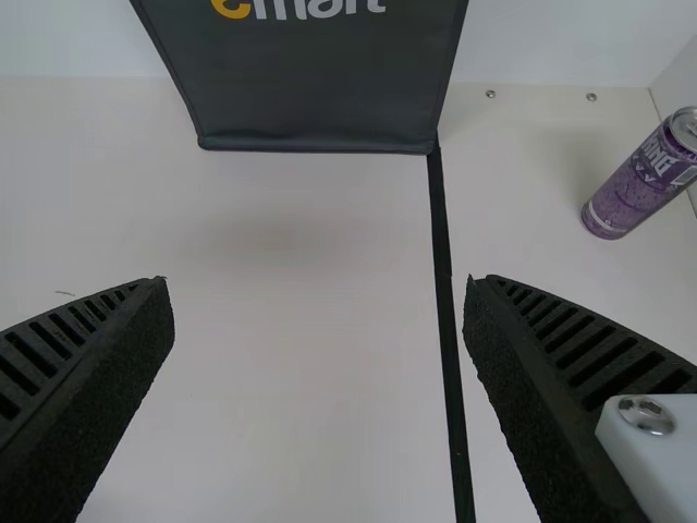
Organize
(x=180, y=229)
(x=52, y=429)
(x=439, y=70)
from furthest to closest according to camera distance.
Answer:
1. (x=180, y=229)
2. (x=439, y=70)
3. (x=52, y=429)

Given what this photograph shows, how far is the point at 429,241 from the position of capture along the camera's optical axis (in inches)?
19.30

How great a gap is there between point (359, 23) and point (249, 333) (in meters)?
0.318

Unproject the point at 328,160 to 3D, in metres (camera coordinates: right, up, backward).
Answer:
(-0.026, 0.125, -0.534)

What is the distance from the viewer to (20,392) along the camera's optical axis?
70 mm

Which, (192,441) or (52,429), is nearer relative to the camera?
(52,429)

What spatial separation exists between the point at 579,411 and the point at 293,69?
1.433 ft

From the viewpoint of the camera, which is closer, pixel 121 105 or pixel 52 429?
pixel 52 429

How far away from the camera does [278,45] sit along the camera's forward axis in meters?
0.408

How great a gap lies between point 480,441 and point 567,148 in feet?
1.262

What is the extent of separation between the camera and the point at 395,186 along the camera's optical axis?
20.46 inches

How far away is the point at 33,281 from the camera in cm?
46.0

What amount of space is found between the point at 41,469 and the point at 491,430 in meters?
0.411

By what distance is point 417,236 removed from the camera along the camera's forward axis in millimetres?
492

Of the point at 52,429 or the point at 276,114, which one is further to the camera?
the point at 276,114

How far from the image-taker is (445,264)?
47.9 cm

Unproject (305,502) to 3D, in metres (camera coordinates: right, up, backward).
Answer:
(-0.039, -0.216, -0.379)

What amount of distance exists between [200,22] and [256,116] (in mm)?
121

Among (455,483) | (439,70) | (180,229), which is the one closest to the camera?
(455,483)

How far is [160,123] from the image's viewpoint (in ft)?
1.814

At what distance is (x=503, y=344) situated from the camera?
89mm

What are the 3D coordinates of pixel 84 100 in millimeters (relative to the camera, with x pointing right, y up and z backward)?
(-355, 215, -567)

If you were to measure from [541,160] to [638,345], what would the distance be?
522 millimetres
